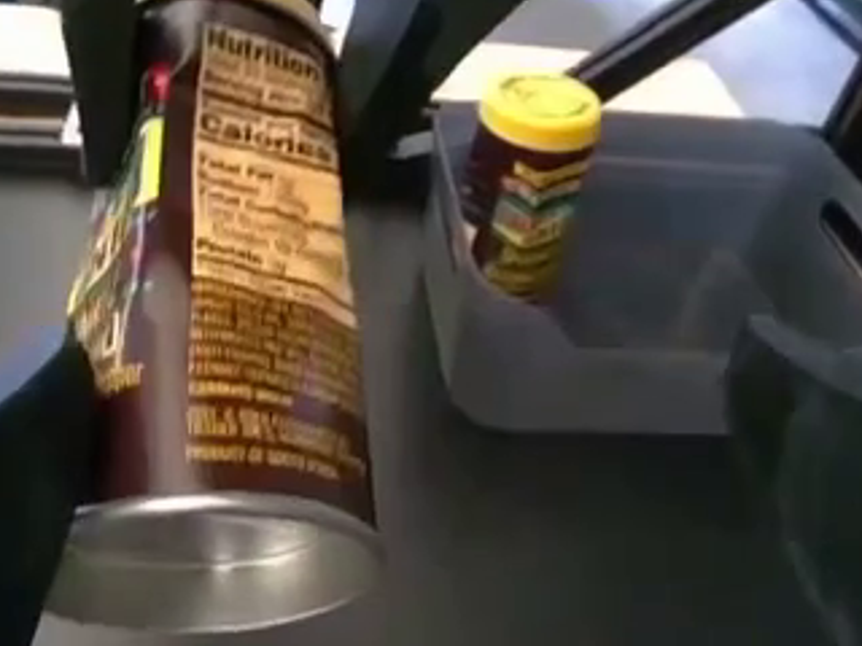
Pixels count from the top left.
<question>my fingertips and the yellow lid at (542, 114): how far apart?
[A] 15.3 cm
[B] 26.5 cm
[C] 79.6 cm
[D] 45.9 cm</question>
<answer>B</answer>
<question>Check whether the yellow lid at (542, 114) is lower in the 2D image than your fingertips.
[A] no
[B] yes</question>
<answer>A</answer>
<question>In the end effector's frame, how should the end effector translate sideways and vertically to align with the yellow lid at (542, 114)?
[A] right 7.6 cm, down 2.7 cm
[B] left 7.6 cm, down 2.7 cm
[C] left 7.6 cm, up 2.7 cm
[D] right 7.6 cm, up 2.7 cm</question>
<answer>A</answer>
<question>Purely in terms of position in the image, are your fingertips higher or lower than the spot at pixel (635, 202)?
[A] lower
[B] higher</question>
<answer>A</answer>
